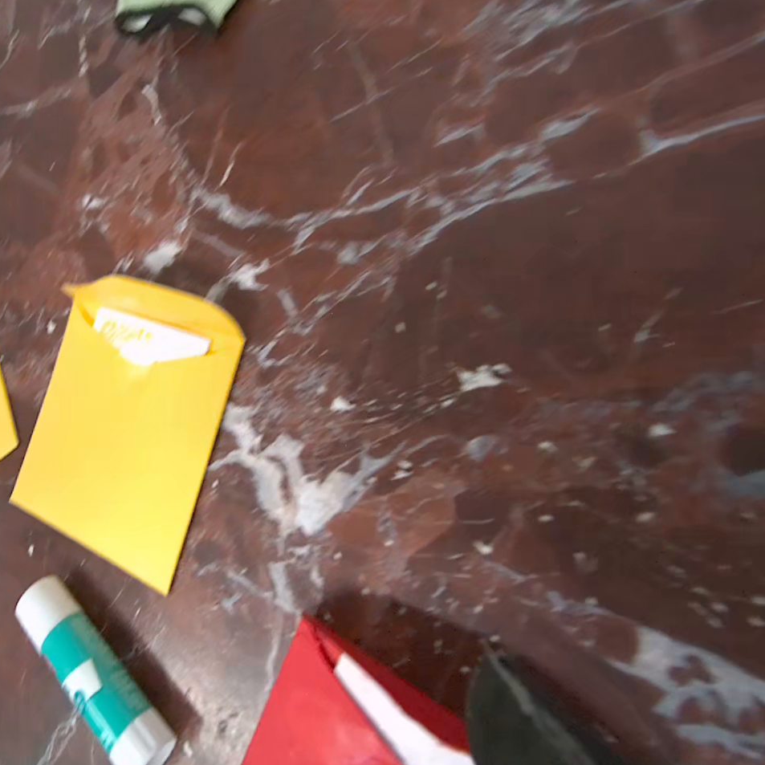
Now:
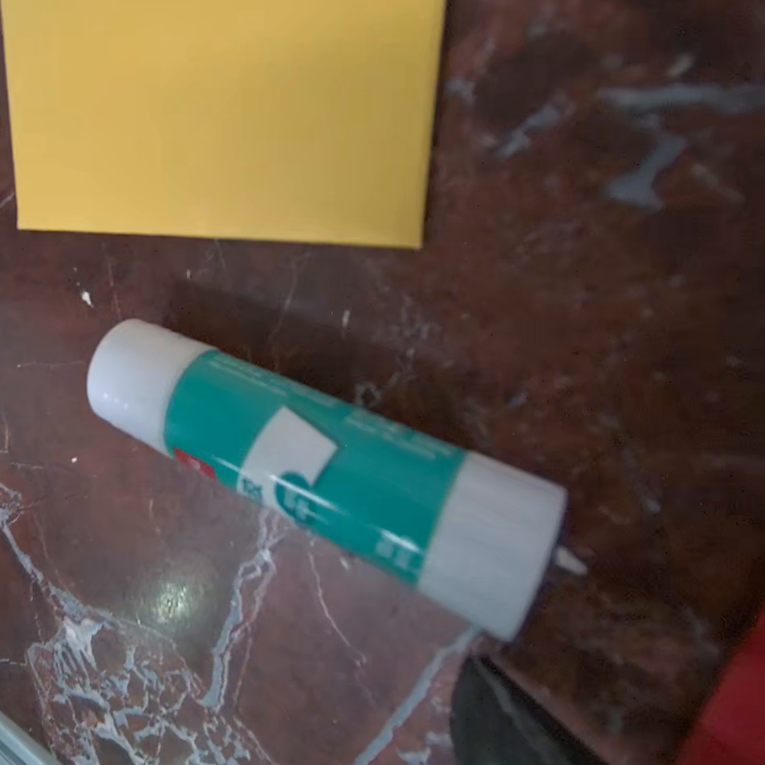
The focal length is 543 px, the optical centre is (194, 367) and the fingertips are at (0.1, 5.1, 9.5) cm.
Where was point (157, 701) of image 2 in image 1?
out of view
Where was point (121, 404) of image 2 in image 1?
[29, 620]
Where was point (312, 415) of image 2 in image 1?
[99, 668]
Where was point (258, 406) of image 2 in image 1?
[82, 653]
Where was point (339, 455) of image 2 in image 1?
[100, 691]
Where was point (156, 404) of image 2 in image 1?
[45, 628]
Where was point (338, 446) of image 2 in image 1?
[101, 687]
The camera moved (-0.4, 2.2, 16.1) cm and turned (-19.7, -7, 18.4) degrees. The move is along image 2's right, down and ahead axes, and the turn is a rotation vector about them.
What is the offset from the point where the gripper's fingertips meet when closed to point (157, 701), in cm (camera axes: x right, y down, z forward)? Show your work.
In image 1: out of view, so can't triangulate
Estimated depth ≈ 17.0 cm
Right of the camera ≈ -1.1 cm
Down from the camera ≈ 9.8 cm
From the fingertips = (right, down, depth) - fingertips = (-1.1, 9.8, 17.0) - (0.1, 5.1, 9.5) = (-1.2, 4.7, 7.5) cm
If I closed now, would that point be between the fingertips? no
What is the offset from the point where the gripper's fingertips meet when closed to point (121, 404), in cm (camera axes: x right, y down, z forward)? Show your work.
In image 1: (29, 620)
Lens distortion: small, but non-square pixels can throw off triangulation
Estimated depth ≈ 11.4 cm
Right of the camera = (x - centre x) * depth / focal length = (121 - 194) * 11.4 / 543 = -1.5 cm
Down from the camera = (y - centre y) * depth / focal length = (404 - 367) * 11.4 / 543 = 0.8 cm
From the fingertips = (right, down, depth) - fingertips = (-1.5, 0.8, 11.4) - (0.1, 5.1, 9.5) = (-1.6, -4.3, 1.9) cm
If I closed now, would that point be between the fingertips? no
